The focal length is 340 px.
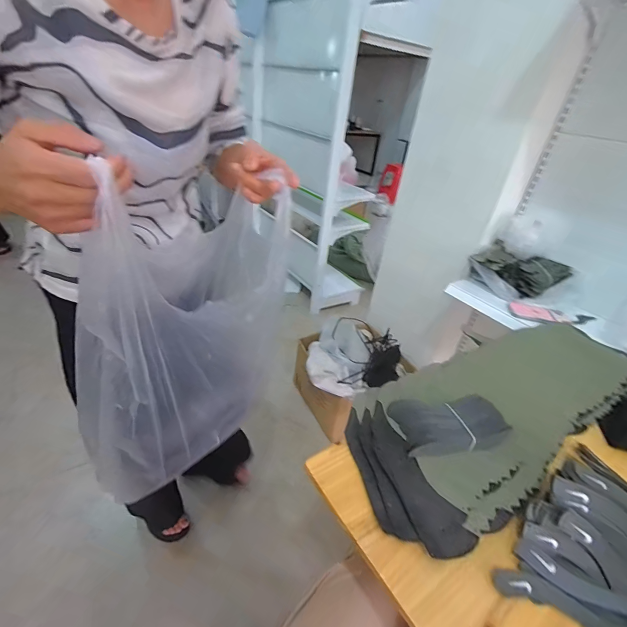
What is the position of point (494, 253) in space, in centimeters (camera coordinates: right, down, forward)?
(69.1, -22.8, 131.2)

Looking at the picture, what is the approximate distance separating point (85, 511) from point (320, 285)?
163.0cm

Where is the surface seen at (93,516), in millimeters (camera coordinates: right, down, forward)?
(-775, 714, 1208)

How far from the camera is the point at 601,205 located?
1.302 m

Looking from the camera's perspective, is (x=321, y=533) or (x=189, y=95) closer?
(x=189, y=95)

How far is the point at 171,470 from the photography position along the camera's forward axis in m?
0.532

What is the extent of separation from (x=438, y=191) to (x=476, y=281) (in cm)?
53.3

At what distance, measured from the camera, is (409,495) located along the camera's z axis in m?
0.522

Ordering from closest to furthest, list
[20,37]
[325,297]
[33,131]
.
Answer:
[33,131] → [20,37] → [325,297]

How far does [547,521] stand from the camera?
48.9cm

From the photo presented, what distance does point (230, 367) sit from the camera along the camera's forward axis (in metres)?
0.535

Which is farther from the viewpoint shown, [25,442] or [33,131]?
[25,442]

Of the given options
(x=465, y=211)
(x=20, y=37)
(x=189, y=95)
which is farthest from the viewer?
(x=465, y=211)

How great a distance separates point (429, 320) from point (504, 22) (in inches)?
45.48

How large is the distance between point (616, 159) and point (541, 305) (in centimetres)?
63.2

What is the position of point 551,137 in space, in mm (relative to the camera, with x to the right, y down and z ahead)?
(822, -608, 1183)

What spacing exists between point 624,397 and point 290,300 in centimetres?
197.5

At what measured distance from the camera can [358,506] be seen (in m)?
0.519

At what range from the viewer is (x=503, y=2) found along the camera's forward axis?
3.769 ft

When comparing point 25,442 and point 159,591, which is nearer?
point 159,591

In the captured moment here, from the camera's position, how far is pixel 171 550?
116.2 centimetres

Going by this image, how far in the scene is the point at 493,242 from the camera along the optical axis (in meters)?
1.313

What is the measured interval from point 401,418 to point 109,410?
45.7 centimetres
